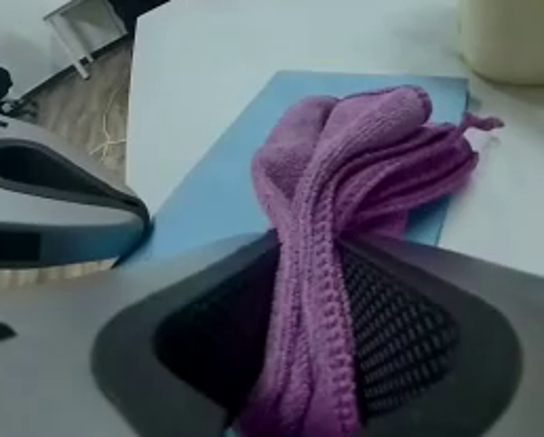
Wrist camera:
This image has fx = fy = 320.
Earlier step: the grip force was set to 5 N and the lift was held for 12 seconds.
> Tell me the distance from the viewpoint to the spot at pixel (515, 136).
Roughly 137 mm
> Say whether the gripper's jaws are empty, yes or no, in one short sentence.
No, the jaws are holding something.
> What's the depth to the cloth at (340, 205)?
Roughly 112 mm
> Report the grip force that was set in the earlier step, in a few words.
5 N
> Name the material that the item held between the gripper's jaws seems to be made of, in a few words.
Soft, fuzzy fabric
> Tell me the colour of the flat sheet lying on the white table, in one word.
Blue
